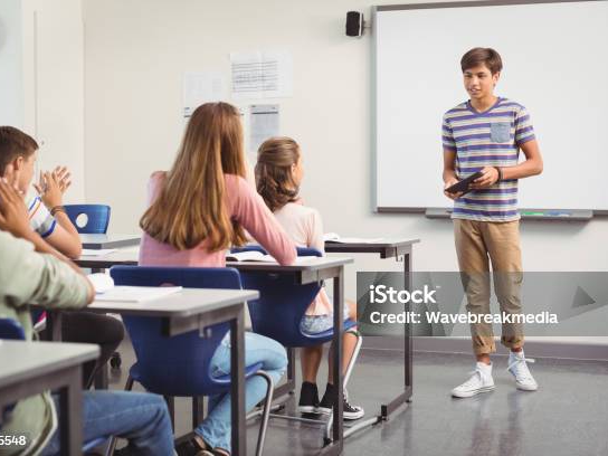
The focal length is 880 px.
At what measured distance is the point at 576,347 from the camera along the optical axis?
17.0ft

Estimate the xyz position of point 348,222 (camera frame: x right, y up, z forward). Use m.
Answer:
(0.28, 0.03, 5.58)

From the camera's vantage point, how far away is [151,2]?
5.93m

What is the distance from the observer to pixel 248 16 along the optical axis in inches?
225

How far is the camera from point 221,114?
271cm

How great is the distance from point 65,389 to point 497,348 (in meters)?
4.18

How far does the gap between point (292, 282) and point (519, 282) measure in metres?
1.44

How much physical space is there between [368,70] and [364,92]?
13 centimetres

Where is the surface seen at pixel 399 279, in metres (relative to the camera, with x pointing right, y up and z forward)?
(0.60, -0.33, 5.55)

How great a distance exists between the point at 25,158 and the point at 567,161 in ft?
10.5

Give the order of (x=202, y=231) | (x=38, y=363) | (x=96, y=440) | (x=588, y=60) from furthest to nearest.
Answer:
(x=588, y=60), (x=202, y=231), (x=96, y=440), (x=38, y=363)

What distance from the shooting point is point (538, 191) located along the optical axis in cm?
515

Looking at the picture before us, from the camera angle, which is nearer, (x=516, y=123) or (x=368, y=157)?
(x=516, y=123)

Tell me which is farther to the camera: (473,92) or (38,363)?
(473,92)

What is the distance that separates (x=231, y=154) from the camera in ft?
8.99

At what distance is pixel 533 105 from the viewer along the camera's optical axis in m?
5.15

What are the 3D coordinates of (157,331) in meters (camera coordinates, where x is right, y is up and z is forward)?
(-0.41, -0.29, 2.47)

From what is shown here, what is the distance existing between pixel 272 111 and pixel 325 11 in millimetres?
710

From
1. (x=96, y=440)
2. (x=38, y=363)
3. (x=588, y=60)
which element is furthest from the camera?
(x=588, y=60)

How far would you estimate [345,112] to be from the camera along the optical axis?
18.1ft

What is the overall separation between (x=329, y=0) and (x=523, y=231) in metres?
1.87

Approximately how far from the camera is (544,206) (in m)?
5.16

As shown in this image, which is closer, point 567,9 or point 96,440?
point 96,440
